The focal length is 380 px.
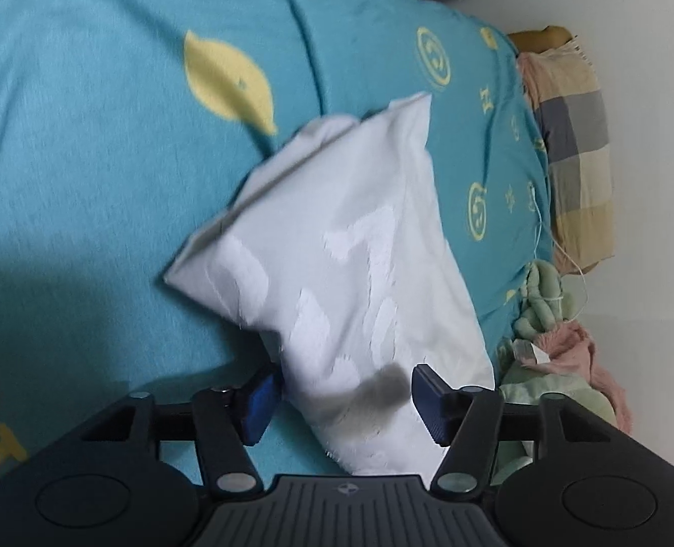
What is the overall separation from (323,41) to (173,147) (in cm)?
13.4

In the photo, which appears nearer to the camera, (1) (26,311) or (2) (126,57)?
(1) (26,311)

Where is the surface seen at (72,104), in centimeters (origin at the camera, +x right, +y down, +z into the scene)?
(-9.4, -6.1, 9.9)

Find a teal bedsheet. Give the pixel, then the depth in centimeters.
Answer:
(93, 134), 10.6 centimeters

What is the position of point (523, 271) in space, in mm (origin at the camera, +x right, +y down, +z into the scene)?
(363, -5, 669)

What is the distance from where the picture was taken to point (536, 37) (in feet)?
2.710

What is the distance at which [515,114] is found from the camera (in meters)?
0.657

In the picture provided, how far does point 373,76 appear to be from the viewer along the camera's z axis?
9.89 inches

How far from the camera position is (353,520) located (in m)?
0.050

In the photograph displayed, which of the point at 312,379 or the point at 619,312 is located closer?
the point at 312,379

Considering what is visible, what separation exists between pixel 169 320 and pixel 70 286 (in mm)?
42

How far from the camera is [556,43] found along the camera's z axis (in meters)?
0.807

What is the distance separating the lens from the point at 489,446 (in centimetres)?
7.1

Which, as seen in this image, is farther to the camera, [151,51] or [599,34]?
[599,34]

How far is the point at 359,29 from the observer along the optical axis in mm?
243

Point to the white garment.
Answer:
[345,265]

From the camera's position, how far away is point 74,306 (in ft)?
0.340

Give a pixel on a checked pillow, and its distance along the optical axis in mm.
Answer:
(577, 159), 861 mm

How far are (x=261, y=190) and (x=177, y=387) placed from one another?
8.9 centimetres

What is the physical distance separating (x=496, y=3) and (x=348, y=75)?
1.166 metres
